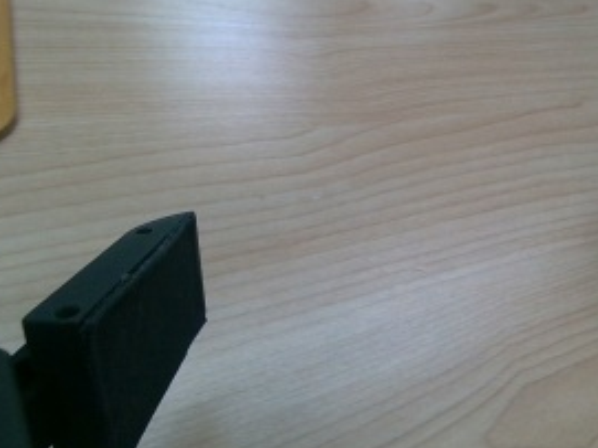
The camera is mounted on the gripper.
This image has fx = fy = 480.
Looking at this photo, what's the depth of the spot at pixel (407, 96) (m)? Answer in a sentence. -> The depth of the spot at pixel (407, 96) is 0.223 m.
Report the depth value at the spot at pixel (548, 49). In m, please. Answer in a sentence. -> From the lens, the spot at pixel (548, 49) is about 0.272 m away.
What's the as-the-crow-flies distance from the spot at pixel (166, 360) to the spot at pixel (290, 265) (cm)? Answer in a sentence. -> In the real scene, the spot at pixel (166, 360) and the spot at pixel (290, 265) are separated by 7.9 cm, point to point.
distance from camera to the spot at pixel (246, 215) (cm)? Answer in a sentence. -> From where the picture was taken, the spot at pixel (246, 215) is about 17.0 cm away.
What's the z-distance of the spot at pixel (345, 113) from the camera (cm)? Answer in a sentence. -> In camera coordinates, the spot at pixel (345, 113) has a depth of 20.9 cm.
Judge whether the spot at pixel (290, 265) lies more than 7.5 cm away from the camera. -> yes
